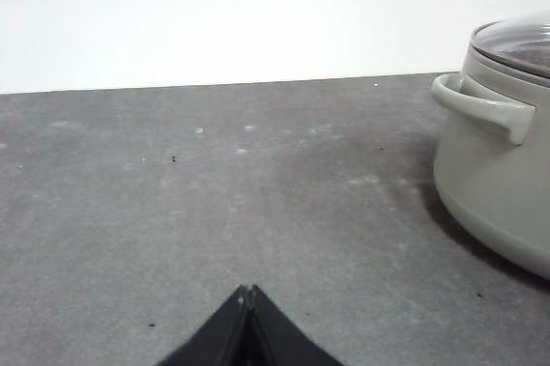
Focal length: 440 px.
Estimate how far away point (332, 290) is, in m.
0.306
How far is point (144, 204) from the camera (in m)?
0.404
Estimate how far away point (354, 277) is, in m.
0.316
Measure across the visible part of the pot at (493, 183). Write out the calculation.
Actual size ≈ 17.9 cm
Opposite edges: (490, 23), (490, 248)
Size in pixels = 248 - 23 = 225 px
